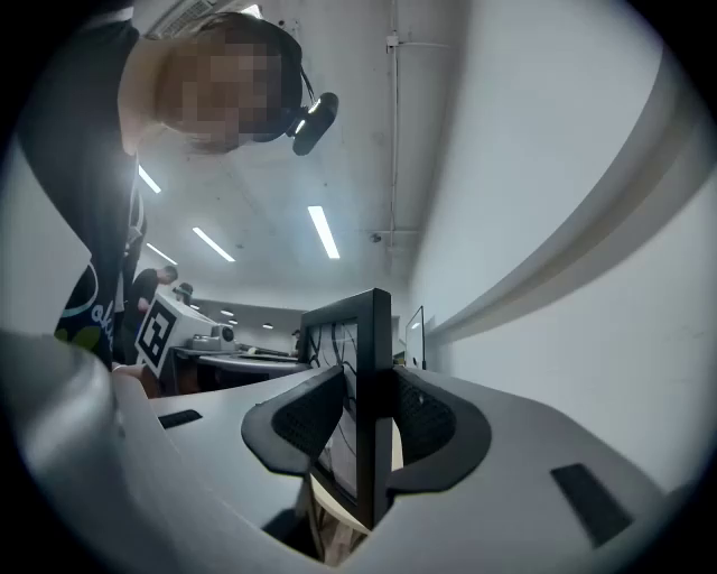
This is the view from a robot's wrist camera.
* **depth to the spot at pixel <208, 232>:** 316 cm.
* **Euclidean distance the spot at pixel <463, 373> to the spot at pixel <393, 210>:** 201 cm.
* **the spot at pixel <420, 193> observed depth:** 192 cm.
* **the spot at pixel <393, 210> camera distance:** 213 cm.
